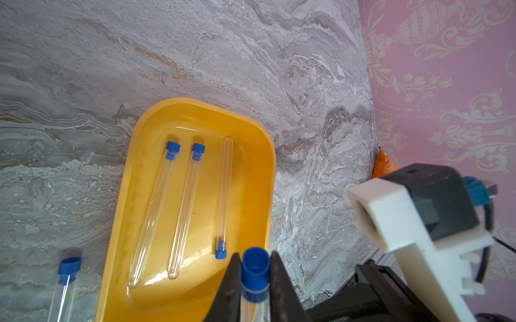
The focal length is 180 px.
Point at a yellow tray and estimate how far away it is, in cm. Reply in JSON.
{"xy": [189, 121], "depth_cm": 23.4}
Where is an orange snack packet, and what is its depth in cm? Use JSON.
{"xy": [386, 165], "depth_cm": 48.4}
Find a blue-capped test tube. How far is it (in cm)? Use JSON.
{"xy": [68, 269], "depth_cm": 17.3}
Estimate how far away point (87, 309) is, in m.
0.188
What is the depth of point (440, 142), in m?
0.487
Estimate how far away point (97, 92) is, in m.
0.198
